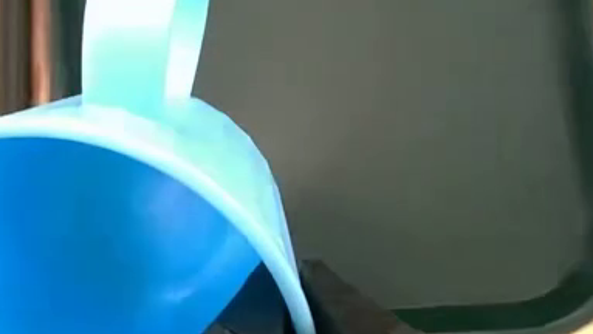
[request] what is distance between the handle at (x=149, y=6) and point (x=54, y=189)
[reply] Around 0.062 m
[request] Is point (x=377, y=42) further away from the camera than the handle at (x=149, y=6)? (Y/N)
[reply] Y
[request] Give me the range from the camera to point (x=54, y=189).
[reply] Around 0.121 m
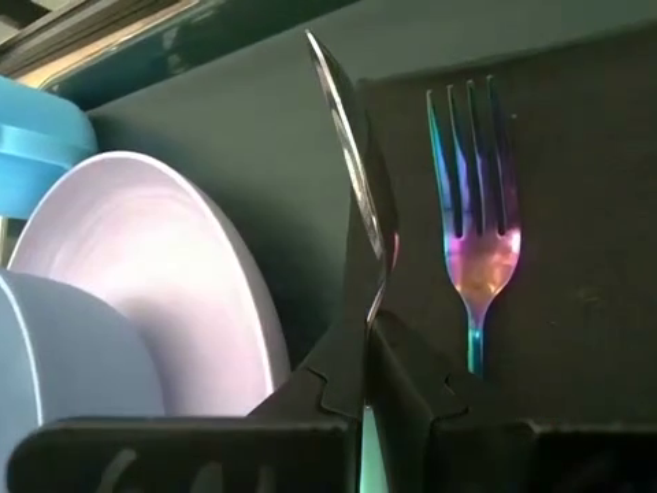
[request] what is distance between the black napkin at (x=623, y=206) and the spoon at (x=353, y=151)
[reply] Around 0.081 m
[request] Give me the range from the camera to the fork at (x=472, y=206).
[reply] Around 0.153 m
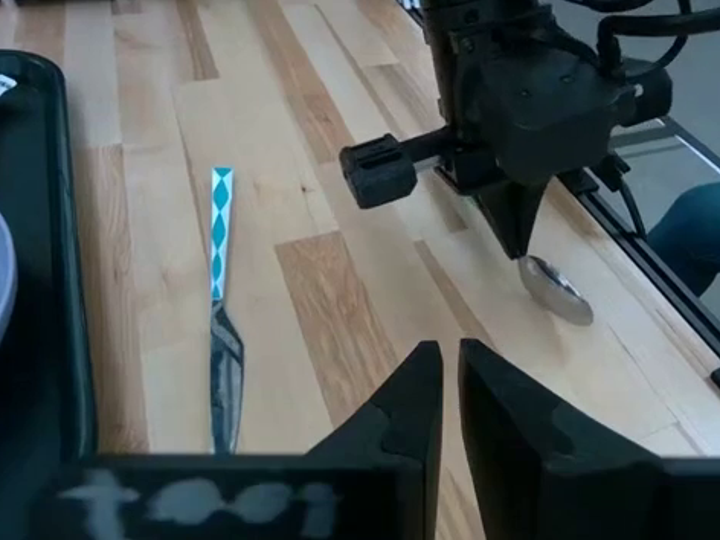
[request] what is distance between point (x=591, y=289) and point (x=241, y=115)
[reply] Around 0.321 m
[request] Give me the range from the camera to point (x=125, y=432).
[reply] Around 0.257 m
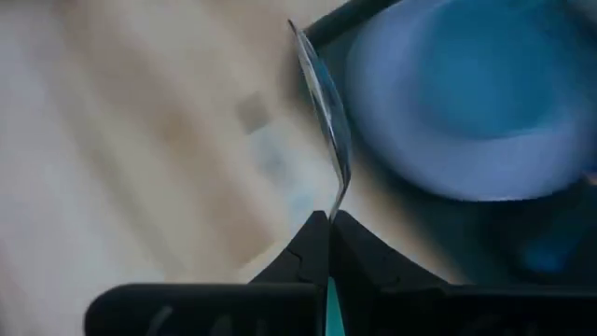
[request] what is distance between point (x=47, y=175) and the spoon at (x=321, y=93)
[reply] Around 0.306 m
[request] Give me the range from the camera to the spoon at (x=321, y=93).
[reply] Around 0.118 m
